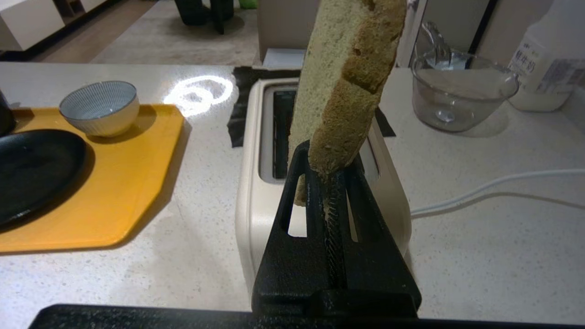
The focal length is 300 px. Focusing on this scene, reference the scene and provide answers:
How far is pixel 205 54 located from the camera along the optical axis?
8.804 feet

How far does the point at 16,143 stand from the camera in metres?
0.479

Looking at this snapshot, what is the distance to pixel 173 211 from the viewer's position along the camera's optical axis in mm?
405

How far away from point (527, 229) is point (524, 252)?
41 millimetres

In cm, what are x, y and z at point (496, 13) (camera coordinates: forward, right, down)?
(82.3, 57.5, -43.5)

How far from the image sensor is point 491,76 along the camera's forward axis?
1.716 ft

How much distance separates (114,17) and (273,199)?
4121 millimetres

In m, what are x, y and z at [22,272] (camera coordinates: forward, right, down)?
(0.341, -0.318, 0.124)

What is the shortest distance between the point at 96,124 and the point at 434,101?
554 mm

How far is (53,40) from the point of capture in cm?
283.3

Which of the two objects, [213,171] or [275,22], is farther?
[275,22]

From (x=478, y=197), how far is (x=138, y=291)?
1.525ft

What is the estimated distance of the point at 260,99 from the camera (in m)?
0.301

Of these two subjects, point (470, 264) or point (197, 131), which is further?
point (197, 131)

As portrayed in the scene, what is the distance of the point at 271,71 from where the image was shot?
2.253 feet

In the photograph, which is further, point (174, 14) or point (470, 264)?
point (174, 14)

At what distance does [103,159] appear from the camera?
0.472 m
